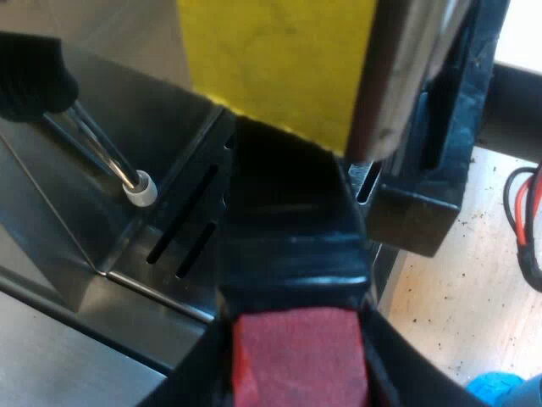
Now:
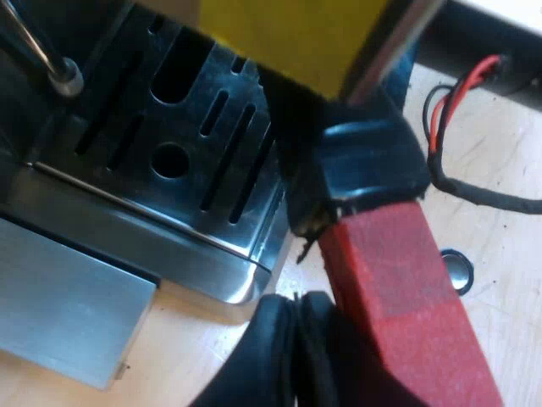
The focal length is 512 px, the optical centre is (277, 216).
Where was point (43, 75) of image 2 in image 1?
[120, 187]
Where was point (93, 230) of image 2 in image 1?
[158, 340]
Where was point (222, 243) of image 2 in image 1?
hidden
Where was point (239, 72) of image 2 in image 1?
hidden
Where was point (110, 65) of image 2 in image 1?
[187, 179]
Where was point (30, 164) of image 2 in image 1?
[103, 273]
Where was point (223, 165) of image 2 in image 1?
hidden
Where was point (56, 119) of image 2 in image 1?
[132, 230]
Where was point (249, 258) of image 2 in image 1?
hidden
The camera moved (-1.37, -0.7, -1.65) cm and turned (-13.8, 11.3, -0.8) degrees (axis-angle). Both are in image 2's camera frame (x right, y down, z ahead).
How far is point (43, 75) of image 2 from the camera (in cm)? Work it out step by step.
In image 1: (120, 187)
Lens distortion: small
Without the rotation = (120, 187) rotated by (13.8, -11.3, 0.8) degrees = (-9, 47)
Disparity in x = -9 - 43 = -52 px
Pixels from centre = -9 - 277 = -286 px
Depth = (focal length * move right - pixels from centre * move ahead) / disparity = (512 * (-1.37) - (-286) * (-1.65)) / (-52) = (-701.44 - 471.9) / (-52) = -1173.34 / (-52) = 22.6 cm
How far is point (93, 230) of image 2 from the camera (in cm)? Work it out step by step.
In image 1: (158, 340)
Lens distortion: small
Without the rotation = (158, 340) rotated by (13.8, -11.3, 0.8) degrees = (49, 216)
Disparity in x = 49 - 93 = -44 px
Pixels from centre = 49 - 277 = -228 px
Depth = (focal length * move right - pixels from centre * move ahead) / disparity = (512 * (-1.37) - (-228) * (-1.65)) / (-44) = (-701.44 - 376.2) / (-44) = -1077.64 / (-44) = 24.5 cm
